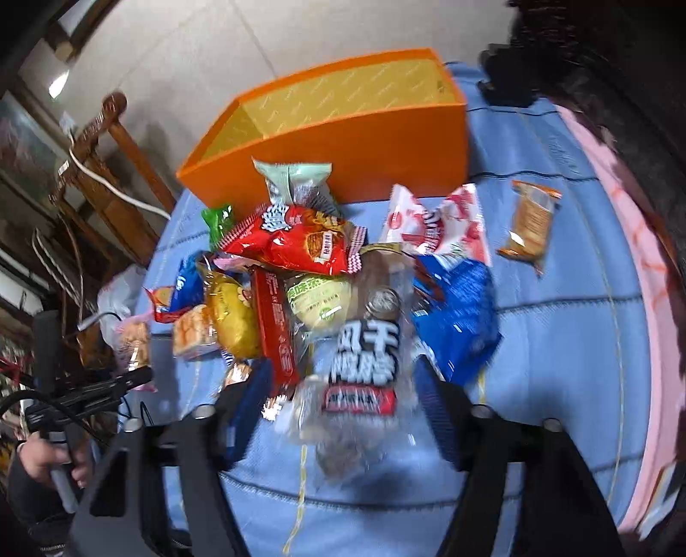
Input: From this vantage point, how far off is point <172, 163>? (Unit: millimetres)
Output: Looks like 573 mm.
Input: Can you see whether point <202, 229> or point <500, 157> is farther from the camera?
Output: It's point <202, 229>.
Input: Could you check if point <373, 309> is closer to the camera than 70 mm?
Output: Nope.
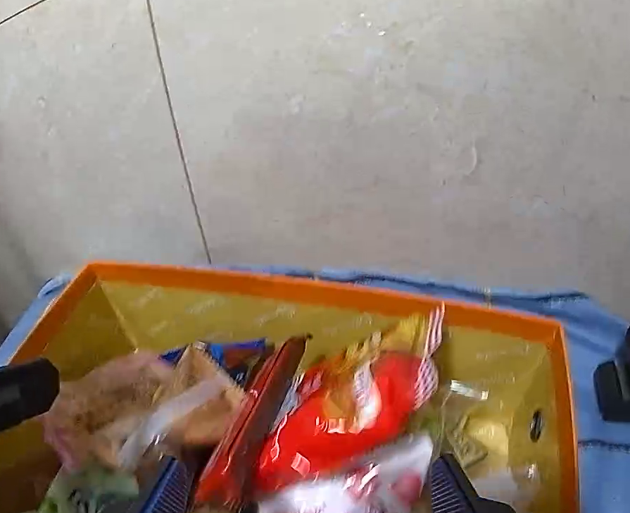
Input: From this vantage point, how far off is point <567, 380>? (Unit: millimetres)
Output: Looks like 190 mm.
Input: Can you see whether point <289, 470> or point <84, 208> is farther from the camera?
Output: It's point <84, 208>.
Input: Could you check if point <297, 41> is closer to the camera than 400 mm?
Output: Yep.
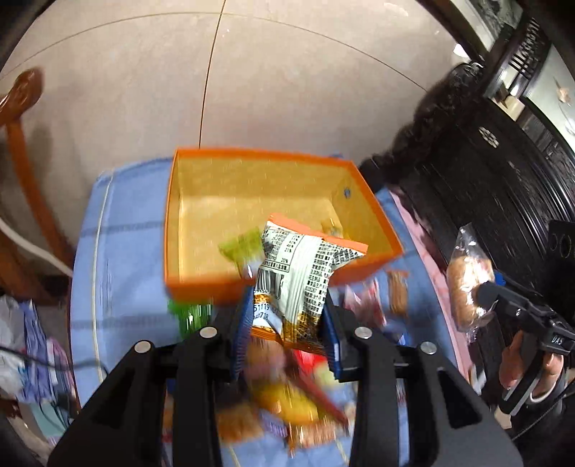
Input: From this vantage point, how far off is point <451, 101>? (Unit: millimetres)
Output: Looks like 333 mm.
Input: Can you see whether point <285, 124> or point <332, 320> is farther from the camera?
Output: It's point <285, 124>.
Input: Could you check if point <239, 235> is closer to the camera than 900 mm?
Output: Yep.
